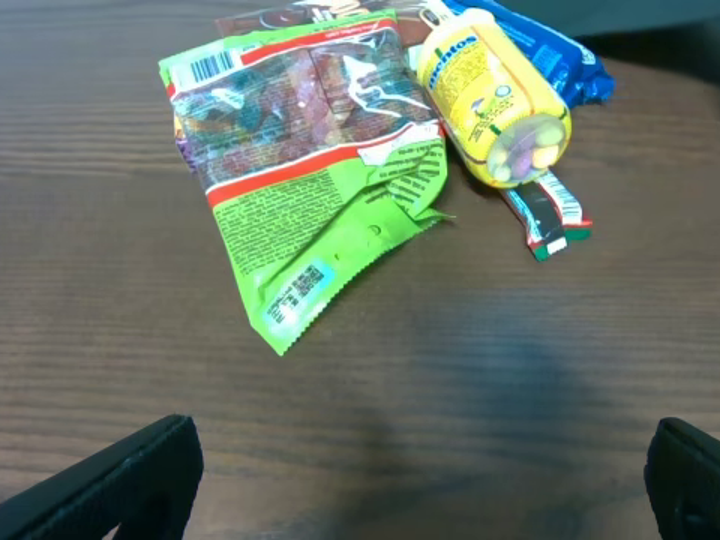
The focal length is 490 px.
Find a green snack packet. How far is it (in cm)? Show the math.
Position in the image: (306, 119)
Endpoints: (213, 210), (436, 120)
Apparent size = √((436 - 213)² + (210 - 120)²) = 240 px
Physical size ≈ 12.4 cm
Distance = focal length · physical size / apparent size = 490 · 12.4 / 240 = 25.3 cm
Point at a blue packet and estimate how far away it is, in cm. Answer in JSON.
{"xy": [563, 60], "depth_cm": 30.8}
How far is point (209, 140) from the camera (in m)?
0.250
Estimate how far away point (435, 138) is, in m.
0.261
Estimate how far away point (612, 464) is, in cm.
19.8
